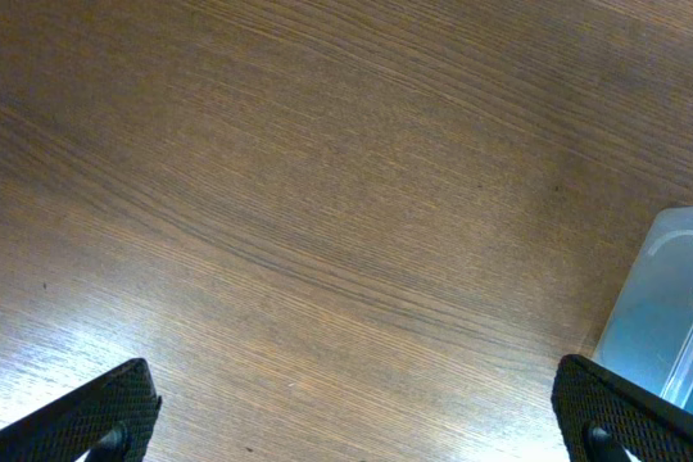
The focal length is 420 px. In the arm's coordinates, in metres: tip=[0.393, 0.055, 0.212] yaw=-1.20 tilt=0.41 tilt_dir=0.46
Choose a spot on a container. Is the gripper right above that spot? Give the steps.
Container: pixel (684, 340)
Spot straight below the gripper: (368, 263)
Gap right in the image ≈ 0.161 m
Gap up in the image ≈ -0.025 m
Image right, in the arm's axes = (cos(yaw), sin(yaw)) = (cos(-1.20), sin(-1.20)) = (0.362, -0.932)
Image up, in the arm's axes = (-sin(yaw), cos(yaw)) = (0.932, 0.362)
Move = gap right × image right + gap up × image up = 0.161 × (0.362, -0.932) + (-0.025) × (0.932, 0.362) = (0.035, -0.159) m
Target = tip + move = (0.393, 0.055) + (0.035, -0.159) = (0.428, -0.104) m
Distance to move = √(0.035² + (-0.159)²) = 0.163 m
Lined up (within 0.02 m)? 0.163 ≥ 0.02, so no
